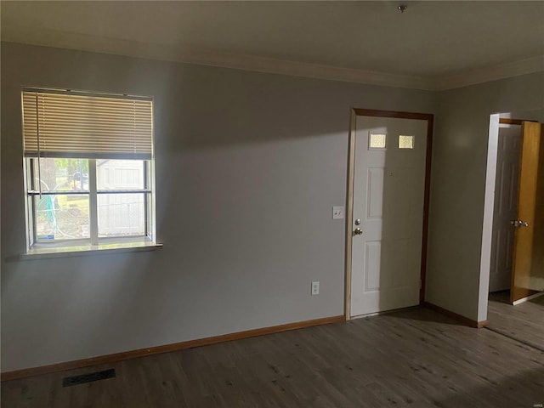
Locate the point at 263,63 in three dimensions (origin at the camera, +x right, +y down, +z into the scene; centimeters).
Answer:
(-7, -116, 328)

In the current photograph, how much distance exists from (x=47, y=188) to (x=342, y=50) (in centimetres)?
239

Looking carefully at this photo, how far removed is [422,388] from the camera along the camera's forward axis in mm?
2742

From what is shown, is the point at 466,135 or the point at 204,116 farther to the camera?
the point at 466,135

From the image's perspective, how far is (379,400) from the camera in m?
2.59

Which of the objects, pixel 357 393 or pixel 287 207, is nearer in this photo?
pixel 357 393

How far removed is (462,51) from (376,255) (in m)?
2.00

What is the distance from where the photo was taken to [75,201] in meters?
2.94

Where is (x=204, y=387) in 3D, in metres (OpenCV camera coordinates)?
(-0.46, 1.26, 2.73)

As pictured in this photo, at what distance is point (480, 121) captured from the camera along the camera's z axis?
3674 millimetres

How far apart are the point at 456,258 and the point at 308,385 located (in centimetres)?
212

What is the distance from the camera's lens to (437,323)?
3881mm

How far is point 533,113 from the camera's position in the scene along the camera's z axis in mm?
4605

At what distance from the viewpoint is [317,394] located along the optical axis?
2652 millimetres

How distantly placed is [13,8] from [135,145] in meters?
1.10

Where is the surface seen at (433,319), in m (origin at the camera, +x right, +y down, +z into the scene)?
(1.63, 1.16, 3.98)

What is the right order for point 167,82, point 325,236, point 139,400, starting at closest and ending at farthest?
point 139,400 < point 167,82 < point 325,236

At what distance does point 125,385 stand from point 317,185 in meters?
2.21

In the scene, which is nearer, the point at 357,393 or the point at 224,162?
the point at 357,393

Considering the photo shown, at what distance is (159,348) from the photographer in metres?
3.18

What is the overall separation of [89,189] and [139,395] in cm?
149

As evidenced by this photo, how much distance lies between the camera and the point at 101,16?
2.38 metres

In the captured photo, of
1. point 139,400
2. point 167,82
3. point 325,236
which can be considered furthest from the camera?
point 325,236
